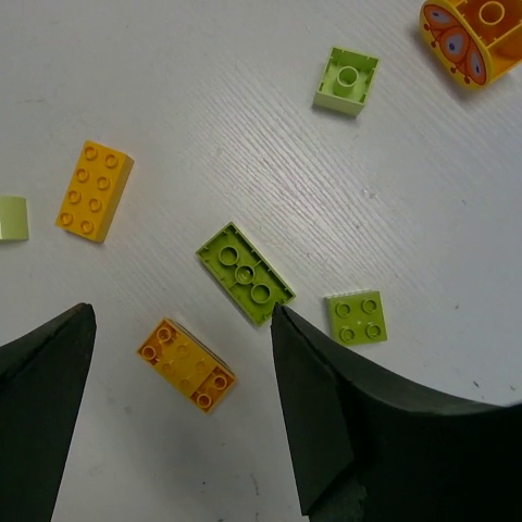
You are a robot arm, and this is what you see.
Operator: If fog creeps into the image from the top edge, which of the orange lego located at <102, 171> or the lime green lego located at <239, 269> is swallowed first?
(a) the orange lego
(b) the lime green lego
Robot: a
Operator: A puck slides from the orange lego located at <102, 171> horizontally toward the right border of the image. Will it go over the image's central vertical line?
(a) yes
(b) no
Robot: a
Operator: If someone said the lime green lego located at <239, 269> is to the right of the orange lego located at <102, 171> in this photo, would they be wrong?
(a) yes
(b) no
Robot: b
